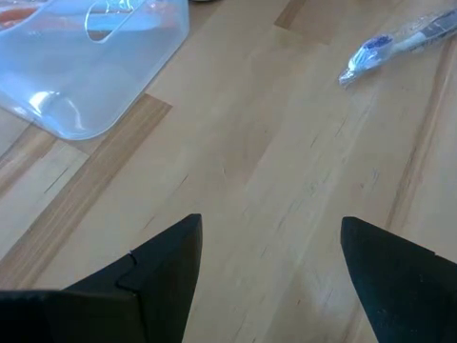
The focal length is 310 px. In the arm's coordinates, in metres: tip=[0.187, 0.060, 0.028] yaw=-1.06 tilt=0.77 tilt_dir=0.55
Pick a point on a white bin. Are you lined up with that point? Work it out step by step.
White bin: at (67, 79)
Going straight down, the gripper lands at: (268, 252)
Gap right in the picture ≈ -0.124 m
Gap up in the picture ≈ 0.105 m
Picture right, in the arm's axes = (cos(yaw), sin(yaw)) = (cos(-1.06), sin(-1.06)) = (0.489, -0.872)
Picture up, in the arm's axes = (-sin(yaw), cos(yaw)) = (0.872, 0.489)
Move = gap right · picture right + gap up · picture up = -0.124 · (0.489, -0.872) + 0.105 · (0.872, 0.489) = (0.031, 0.159) m
New position = tip + move = (0.187, 0.060) + (0.031, 0.159) = (0.218, 0.219) m
Distance to move = √(0.031² + 0.159²) = 0.162 m
Lined up (within 0.02 m)? 0.162 ≥ 0.02, so no
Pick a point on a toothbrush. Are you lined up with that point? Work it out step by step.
Toothbrush: at (380, 49)
Going straight down, the gripper lands at: (268, 252)
Gap right in the picture ≈ 0.075 m
Gap up in the picture ≈ 0.128 m
Picture right, in the arm's axes = (cos(yaw), sin(yaw)) = (cos(-1.06), sin(-1.06)) = (0.489, -0.872)
Picture up, in the arm's axes = (-sin(yaw), cos(yaw)) = (0.872, 0.489)
Move = gap right · picture right + gap up · picture up = 0.075 · (0.489, -0.872) + 0.128 · (0.872, 0.489) = (0.148, -0.003) m
New position = tip + move = (0.187, 0.060) + (0.148, -0.003) = (0.335, 0.057) m
Distance to move = √(0.148² + (-0.003)²) = 0.148 m
Lined up (within 0.02 m)? 0.148 ≥ 0.02, so no
